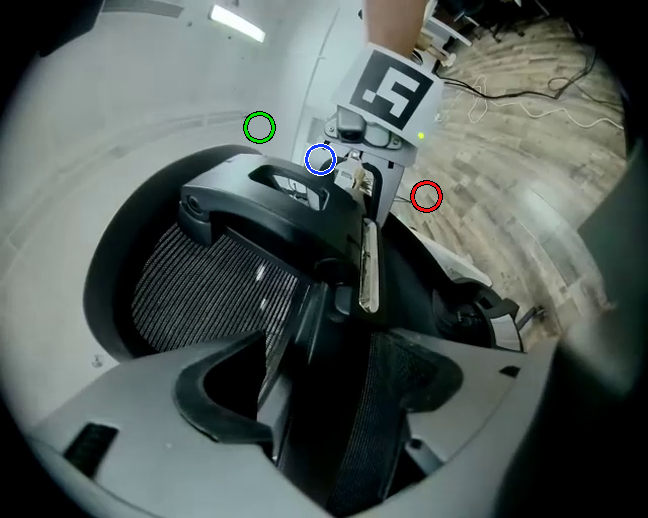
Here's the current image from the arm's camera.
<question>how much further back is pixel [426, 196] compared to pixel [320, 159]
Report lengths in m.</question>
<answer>1.61</answer>
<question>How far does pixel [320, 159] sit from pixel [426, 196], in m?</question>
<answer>2.25</answer>
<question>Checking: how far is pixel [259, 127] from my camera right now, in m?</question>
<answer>3.20</answer>
